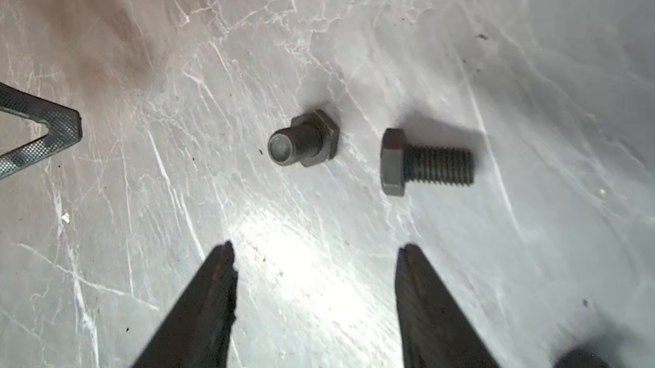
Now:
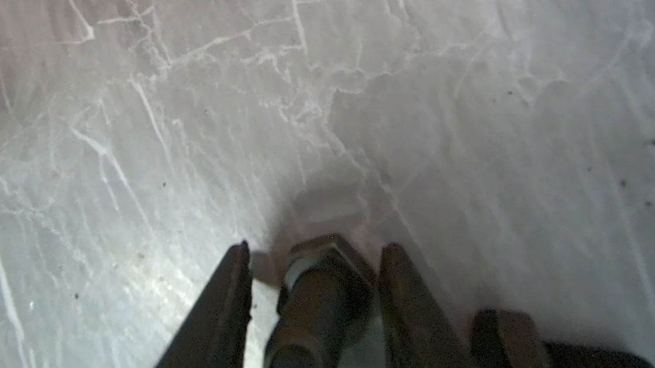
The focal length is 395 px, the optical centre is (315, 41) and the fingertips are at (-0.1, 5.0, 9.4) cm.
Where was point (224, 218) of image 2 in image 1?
[262, 108]
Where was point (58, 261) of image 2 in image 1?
[182, 142]
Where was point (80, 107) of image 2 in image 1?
[186, 60]
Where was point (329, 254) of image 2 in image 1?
[311, 116]
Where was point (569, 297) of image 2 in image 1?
[438, 126]
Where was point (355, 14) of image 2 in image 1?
out of view
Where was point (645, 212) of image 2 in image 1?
[476, 75]
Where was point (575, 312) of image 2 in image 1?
[440, 133]
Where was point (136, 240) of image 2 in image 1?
[220, 126]
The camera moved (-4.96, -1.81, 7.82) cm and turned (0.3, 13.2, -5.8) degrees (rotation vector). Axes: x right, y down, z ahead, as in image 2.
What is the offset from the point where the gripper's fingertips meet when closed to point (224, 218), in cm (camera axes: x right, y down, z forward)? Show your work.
In image 1: (262, 108)
Lens distortion: small
Without the rotation = (262, 108) rotated by (-0.3, -13.2, 5.8) degrees = (157, 104)
Shift in y = 104 - 218 = -114 px
Pixels from centre = 104 - 41 = 63 px
Depth = (focal length · move down - pixels from centre · move ahead) / shift = (395 · (-1.81) - 63 · 7.82) / (-114) = (-714.95 - 492.66) / (-114) = -1207.61 / (-114) = 10.6 cm
Right of the camera ≈ -2.4 cm
Down from the camera ≈ 4.5 cm
Offset = (right, down, depth) - fingertips = (-2.4, 4.5, 10.6) - (-0.1, 5.0, 9.4) = (-2.3, -0.5, 1.2) cm
Would closing now pinch that exact spot? maybe
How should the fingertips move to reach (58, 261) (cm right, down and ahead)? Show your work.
In image 1: (182, 142)
Lens distortion: small
Without the rotation = (182, 142) rotated by (-0.3, -13.2, 5.8) degrees = (58, 136)
Shift in y = 136 - 261 = -125 px
Pixels from centre = 136 - 41 = 95 px
Depth = (focal length · move down - pixels from centre · move ahead) / shift = (395 · (-1.81) - 95 · 7.82) / (-125) = (-714.95 - 742.9) / (-125) = -1457.85 / (-125) = 11.7 cm
Right of the camera ≈ -7.6 cm
Down from the camera ≈ 6.1 cm
Offset = (right, down, depth) - fingertips = (-7.6, 6.1, 11.7) - (-0.1, 5.0, 9.4) = (-7.5, 1.1, 2.3) cm
Would closing now pinch that exact spot? no
